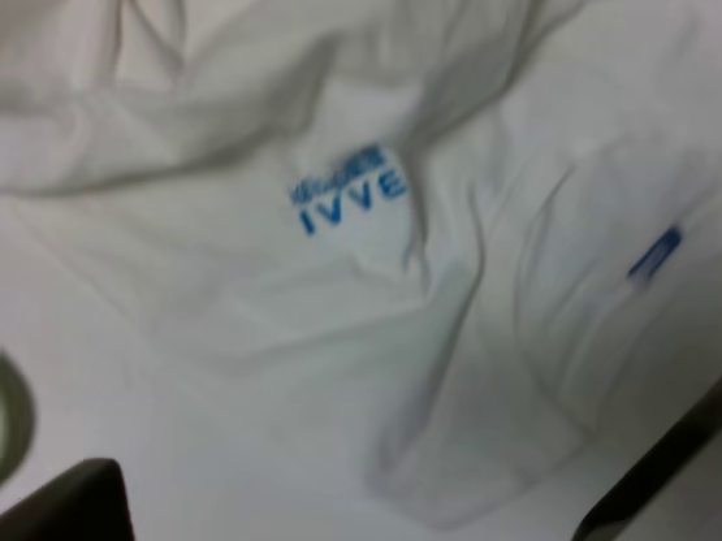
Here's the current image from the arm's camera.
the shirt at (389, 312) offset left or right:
left 1.7 centimetres
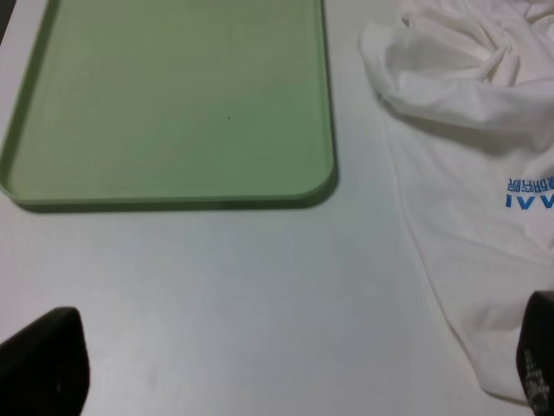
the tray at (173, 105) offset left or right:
left 9.3 centimetres
